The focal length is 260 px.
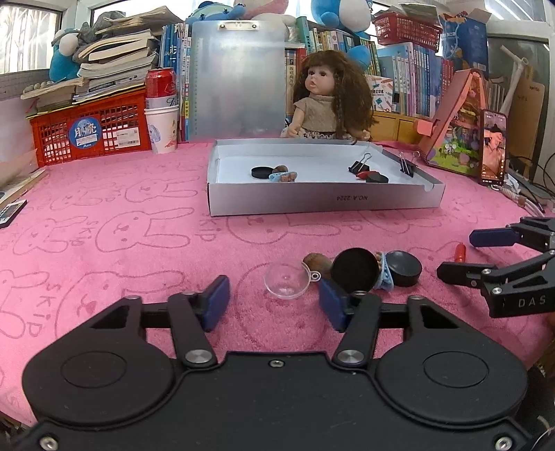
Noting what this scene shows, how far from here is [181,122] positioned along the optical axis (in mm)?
545

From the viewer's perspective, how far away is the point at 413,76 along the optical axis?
59.2cm

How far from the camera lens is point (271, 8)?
52.9 centimetres

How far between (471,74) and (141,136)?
0.761m

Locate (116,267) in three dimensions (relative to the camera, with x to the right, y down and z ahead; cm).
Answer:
(-13.3, 4.1, 18.2)

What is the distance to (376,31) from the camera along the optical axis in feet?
2.084

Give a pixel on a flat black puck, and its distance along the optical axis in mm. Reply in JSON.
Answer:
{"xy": [404, 268], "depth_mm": 181}

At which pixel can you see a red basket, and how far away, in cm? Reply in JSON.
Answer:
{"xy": [87, 132], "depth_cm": 49.1}

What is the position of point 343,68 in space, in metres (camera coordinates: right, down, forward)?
(0.137, -0.304, 0.451)

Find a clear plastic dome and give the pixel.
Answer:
[287, 280]

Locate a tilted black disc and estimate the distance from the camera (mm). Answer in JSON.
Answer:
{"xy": [356, 271], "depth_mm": 166}

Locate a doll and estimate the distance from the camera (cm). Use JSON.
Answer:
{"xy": [326, 101], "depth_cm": 50.3}

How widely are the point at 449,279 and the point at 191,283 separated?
0.670ft

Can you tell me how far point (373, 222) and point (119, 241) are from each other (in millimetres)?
259

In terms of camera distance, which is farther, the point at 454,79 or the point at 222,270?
the point at 454,79

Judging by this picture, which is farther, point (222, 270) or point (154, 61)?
point (154, 61)

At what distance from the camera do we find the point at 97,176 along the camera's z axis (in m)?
0.376

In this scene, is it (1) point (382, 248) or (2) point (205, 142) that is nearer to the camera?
(1) point (382, 248)

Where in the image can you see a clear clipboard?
(239, 80)

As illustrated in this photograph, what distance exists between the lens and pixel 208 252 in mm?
211

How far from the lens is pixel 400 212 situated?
0.290 m

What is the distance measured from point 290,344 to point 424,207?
10.57 inches

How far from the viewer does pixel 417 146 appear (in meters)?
0.565
